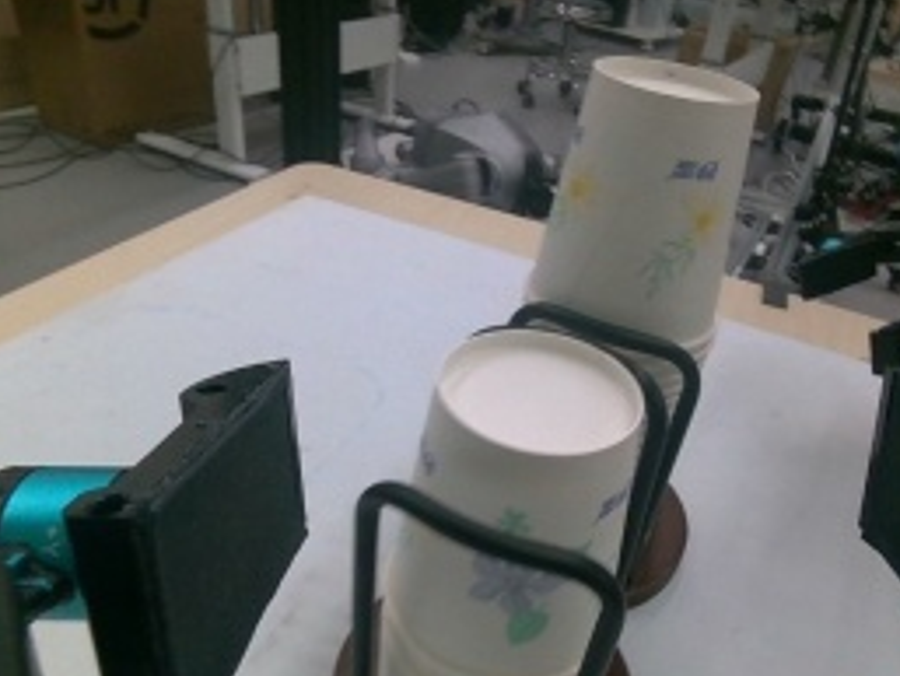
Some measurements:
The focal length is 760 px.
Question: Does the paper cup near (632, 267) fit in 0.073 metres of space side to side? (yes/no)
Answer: yes

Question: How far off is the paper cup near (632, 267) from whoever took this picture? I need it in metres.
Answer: 0.243

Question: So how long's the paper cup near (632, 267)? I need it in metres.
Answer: 0.089

